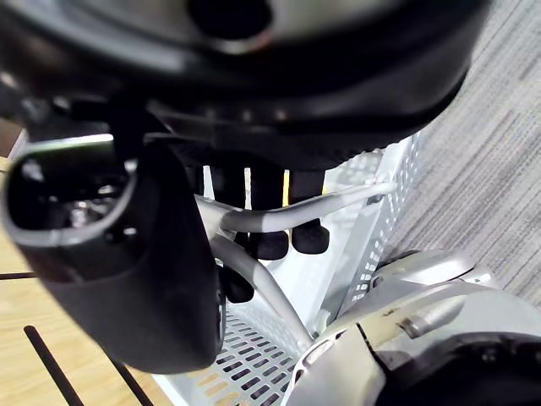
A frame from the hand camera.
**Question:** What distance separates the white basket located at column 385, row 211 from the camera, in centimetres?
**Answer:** 20.1 cm

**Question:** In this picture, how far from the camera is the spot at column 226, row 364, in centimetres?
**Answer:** 27.3 cm

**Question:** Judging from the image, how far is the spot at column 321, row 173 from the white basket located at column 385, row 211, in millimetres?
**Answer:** 115 mm

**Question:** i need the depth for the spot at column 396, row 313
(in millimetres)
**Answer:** 123 mm

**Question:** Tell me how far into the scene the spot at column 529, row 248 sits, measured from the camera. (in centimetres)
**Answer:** 50.1 cm

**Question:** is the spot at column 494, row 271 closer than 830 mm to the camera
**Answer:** yep

